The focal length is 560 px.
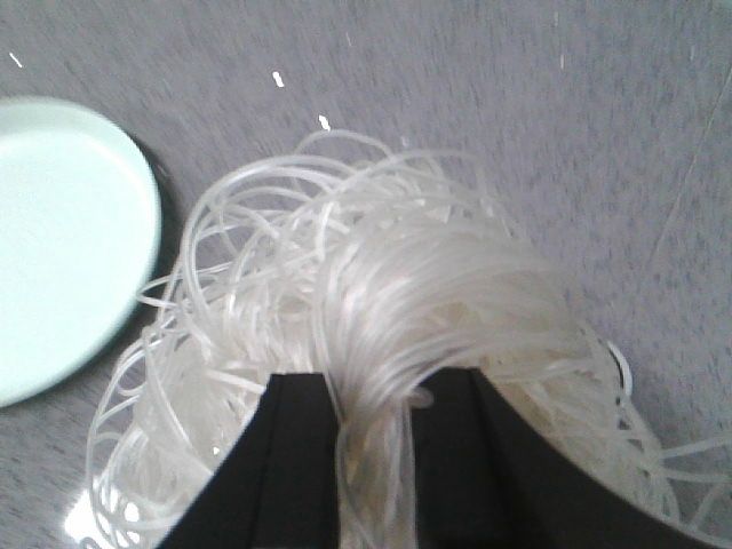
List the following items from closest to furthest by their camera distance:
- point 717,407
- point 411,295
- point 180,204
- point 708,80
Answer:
point 411,295 < point 717,407 < point 180,204 < point 708,80

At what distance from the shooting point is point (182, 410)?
153mm

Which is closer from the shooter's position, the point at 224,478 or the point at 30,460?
the point at 224,478

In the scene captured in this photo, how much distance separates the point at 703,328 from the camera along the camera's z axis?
297mm

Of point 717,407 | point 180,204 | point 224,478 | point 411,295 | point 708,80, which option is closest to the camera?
point 224,478

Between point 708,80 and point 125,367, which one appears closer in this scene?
point 125,367

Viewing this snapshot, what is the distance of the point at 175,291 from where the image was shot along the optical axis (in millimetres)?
315

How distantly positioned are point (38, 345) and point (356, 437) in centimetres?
25.8

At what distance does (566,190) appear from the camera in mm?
335

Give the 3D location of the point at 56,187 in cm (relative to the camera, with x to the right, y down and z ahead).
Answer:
(-18.3, -4.4, 34.0)

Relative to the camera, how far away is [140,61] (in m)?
0.381

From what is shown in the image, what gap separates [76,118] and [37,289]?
10.6cm

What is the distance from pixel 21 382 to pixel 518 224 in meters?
0.281

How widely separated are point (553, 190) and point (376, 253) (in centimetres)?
23.2

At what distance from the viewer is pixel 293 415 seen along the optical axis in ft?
0.303

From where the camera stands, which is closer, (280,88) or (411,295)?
(411,295)

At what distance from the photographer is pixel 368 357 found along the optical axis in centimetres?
11.8

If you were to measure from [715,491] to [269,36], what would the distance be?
36.9 centimetres

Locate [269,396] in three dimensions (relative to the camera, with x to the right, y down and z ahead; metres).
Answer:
(-0.016, 0.024, 0.099)

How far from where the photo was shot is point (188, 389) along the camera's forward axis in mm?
153

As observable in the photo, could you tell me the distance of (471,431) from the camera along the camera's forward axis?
9.0cm

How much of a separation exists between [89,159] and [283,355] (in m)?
0.269

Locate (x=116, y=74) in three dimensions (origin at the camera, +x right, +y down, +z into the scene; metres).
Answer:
(-0.163, -0.124, 0.377)
